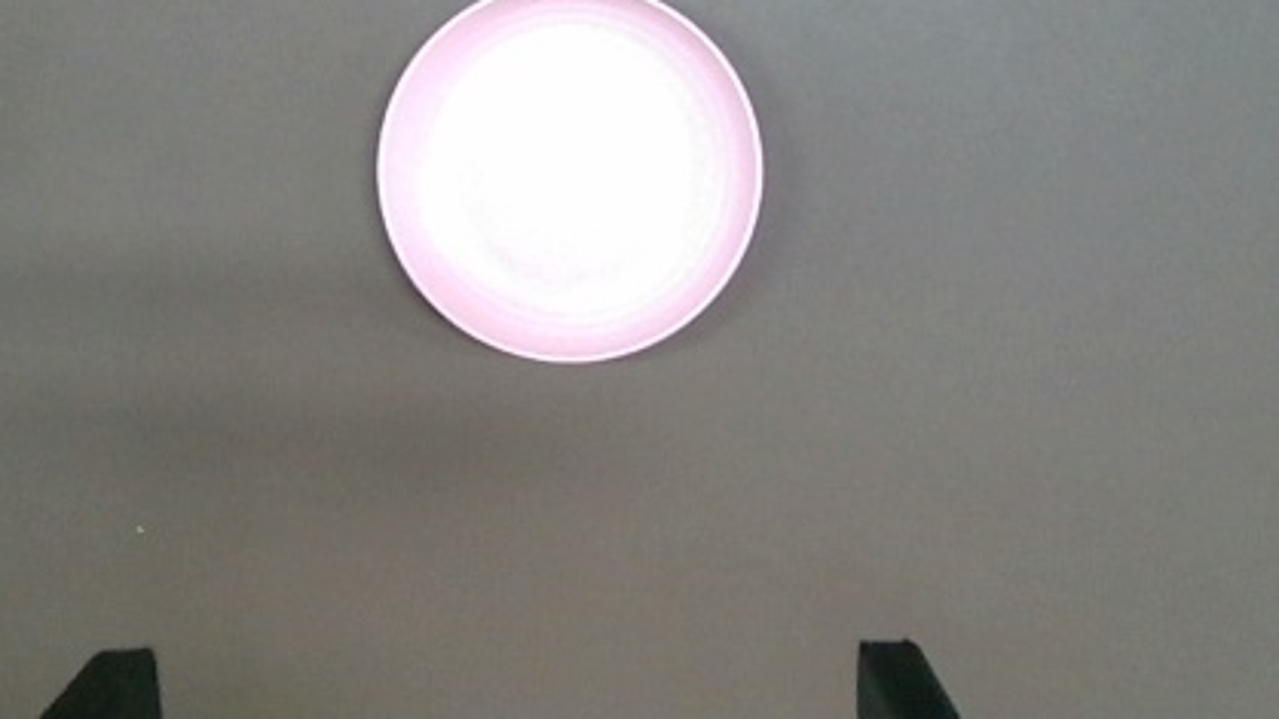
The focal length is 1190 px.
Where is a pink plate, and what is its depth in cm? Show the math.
Pixel: (570, 169)
Opposite edges: (377, 171), (763, 171)
Span in the image = 763 - 377 = 386 px
Physical span: about 19.7 cm
Depth = focal length * physical span / span in the image = 1190 * 19.7 / 386 = 60.7 cm
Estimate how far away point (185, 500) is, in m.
0.657
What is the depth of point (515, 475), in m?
0.652
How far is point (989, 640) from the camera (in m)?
0.664
